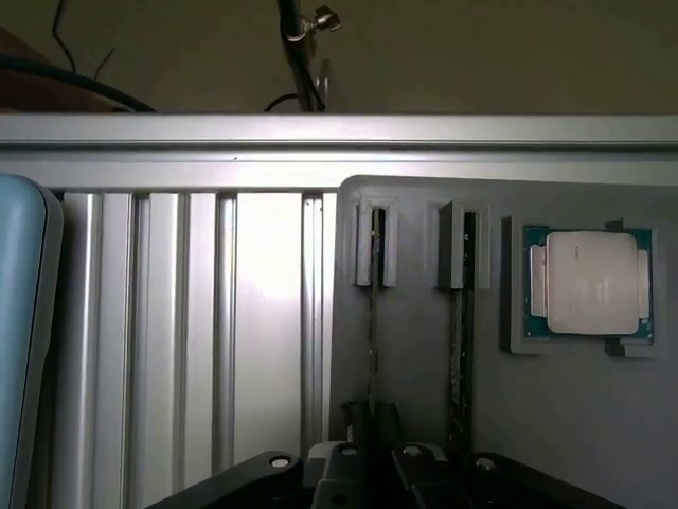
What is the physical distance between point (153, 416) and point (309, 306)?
86 mm

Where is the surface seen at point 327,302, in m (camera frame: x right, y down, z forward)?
(-0.005, 0.020, 0.190)

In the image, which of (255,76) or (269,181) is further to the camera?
(255,76)

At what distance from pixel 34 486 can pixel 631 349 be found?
0.26m

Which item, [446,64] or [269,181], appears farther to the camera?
[446,64]

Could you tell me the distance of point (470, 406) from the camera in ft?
0.56

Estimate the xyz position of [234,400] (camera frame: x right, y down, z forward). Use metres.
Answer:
(-0.047, 0.064, 0.188)

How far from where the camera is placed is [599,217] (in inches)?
7.16

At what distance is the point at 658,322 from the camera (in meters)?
0.17

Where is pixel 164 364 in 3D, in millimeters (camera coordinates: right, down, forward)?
(-79, 48, 188)

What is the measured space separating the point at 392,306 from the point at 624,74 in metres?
1.26

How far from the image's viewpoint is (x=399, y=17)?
1098 millimetres

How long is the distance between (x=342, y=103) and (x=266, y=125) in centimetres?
93.8

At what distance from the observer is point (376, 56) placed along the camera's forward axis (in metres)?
1.08

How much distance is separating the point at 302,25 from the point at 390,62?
2.579 ft

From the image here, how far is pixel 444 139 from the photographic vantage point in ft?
0.64

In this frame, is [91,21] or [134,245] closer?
[134,245]

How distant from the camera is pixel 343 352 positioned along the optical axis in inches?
7.08

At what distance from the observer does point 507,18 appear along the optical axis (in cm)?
109.9

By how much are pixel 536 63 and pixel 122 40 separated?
1.10 metres

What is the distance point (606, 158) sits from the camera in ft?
0.65
